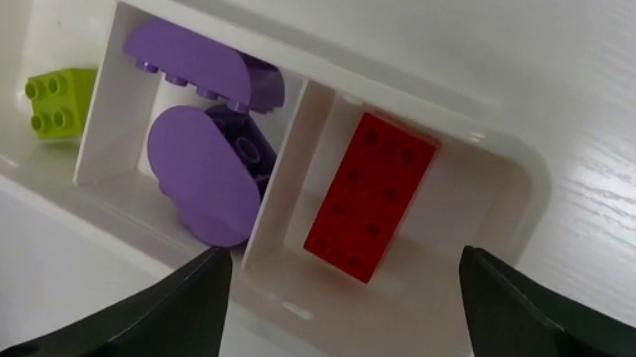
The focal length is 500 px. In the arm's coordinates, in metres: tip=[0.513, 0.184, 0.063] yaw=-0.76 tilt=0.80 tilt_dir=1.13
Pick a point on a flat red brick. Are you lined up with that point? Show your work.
Flat red brick: at (370, 193)
Where the gripper would land if lowered vertically: (382, 228)
Gap right in the image ~ -0.005 m
Gap up in the image ~ 0.014 m
Image right, in the arm's axes = (cos(yaw), sin(yaw)) = (cos(-0.76), sin(-0.76)) = (0.725, -0.689)
Image up, in the arm's axes = (-sin(yaw), cos(yaw)) = (0.689, 0.725)
Move = gap right * image right + gap up * image up = -0.005 * (0.725, -0.689) + 0.014 * (0.689, 0.725) = (0.006, 0.014) m
Goal = tip + move = (0.513, 0.184) + (0.006, 0.014) = (0.519, 0.198) m
Length of the move = sqrt(0.006**2 + 0.014**2) = 0.015 m
Lined up (within 0.02 m)? 0.015 < 0.02, so yes
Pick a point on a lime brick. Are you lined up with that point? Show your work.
Lime brick: at (57, 105)
Where the gripper would land if lowered vertically: (382, 228)
Gap right in the image ~ -0.164 m
Gap up in the image ~ 0.051 m
Image right, in the arm's axes = (cos(yaw), sin(yaw)) = (cos(-0.76), sin(-0.76)) = (0.725, -0.689)
Image up, in the arm's axes = (-sin(yaw), cos(yaw)) = (0.689, 0.725)
Move = gap right * image right + gap up * image up = -0.164 * (0.725, -0.689) + 0.051 * (0.689, 0.725) = (-0.084, 0.150) m
Goal = tip + move = (0.513, 0.184) + (-0.084, 0.150) = (0.429, 0.334) m
Length of the move = sqrt((-0.084)**2 + 0.150**2) = 0.172 m
Lined up (within 0.02 m)? 0.172 >= 0.02, so no
